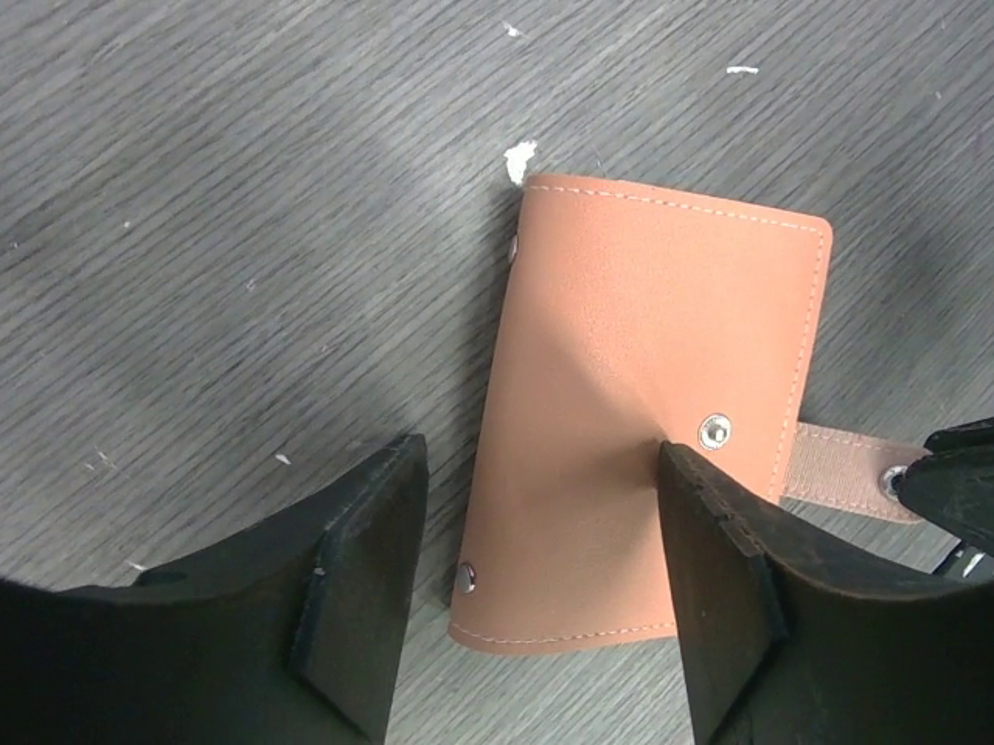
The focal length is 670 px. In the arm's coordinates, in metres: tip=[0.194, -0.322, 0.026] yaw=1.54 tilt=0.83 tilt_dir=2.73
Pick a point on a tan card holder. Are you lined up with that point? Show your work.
Tan card holder: pixel (659, 317)
Going straight down, the gripper lands at: (536, 457)
Gap right in the image ≈ 0.023 m
Gap up in the image ≈ 0.031 m
Image right, in the arm's axes = (cos(yaw), sin(yaw)) = (cos(1.54), sin(1.54)) = (0.031, 1.000)
Image up, in the arm's axes = (-sin(yaw), cos(yaw)) = (-1.000, 0.031)
Move = gap right * image right + gap up * image up = 0.023 * (0.031, 1.000) + 0.031 * (-1.000, 0.031) = (-0.030, 0.024) m
Target = tip + move = (0.194, -0.322) + (-0.030, 0.024) = (0.164, -0.298) m
Length of the move = sqrt((-0.030)^2 + 0.024^2) = 0.038 m
Lined up (within 0.02 m)? 0.038 >= 0.02, so no
